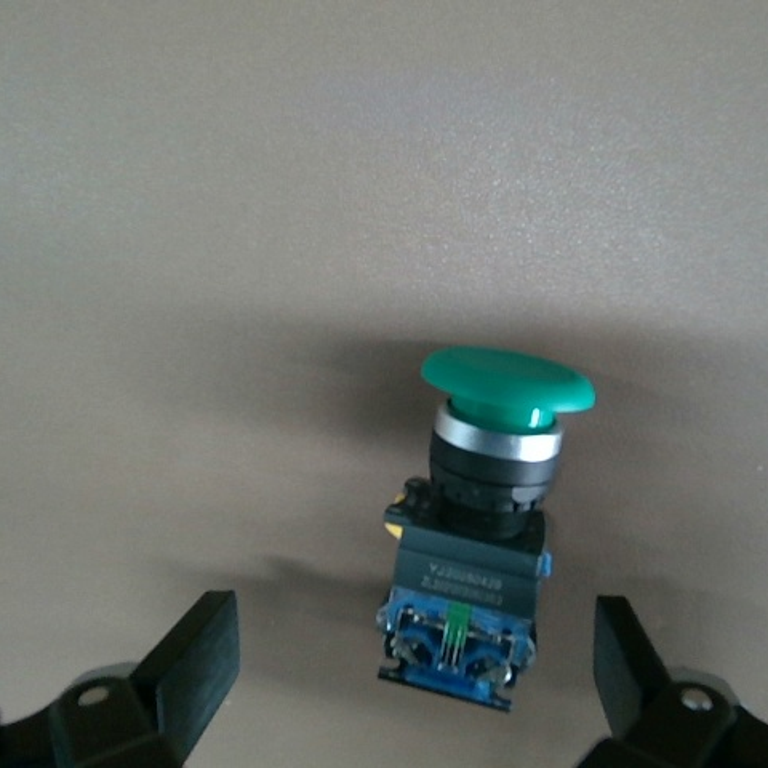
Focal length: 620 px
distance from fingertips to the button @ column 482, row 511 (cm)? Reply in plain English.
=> The gap from the gripper tips to the button @ column 482, row 511 is around 4.4 cm.
